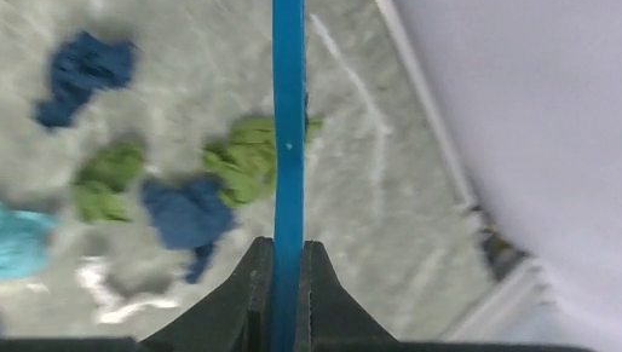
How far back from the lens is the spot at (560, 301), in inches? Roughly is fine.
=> Depth: 20 inches.
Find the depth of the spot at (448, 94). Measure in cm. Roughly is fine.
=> Roughly 39 centimetres.
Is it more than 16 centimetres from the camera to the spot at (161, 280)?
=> yes
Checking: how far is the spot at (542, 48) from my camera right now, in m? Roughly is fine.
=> 0.29 metres or so.
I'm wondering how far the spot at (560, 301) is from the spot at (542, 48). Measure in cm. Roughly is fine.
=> approx 31 centimetres
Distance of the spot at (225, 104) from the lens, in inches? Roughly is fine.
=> Somewhere near 12 inches.
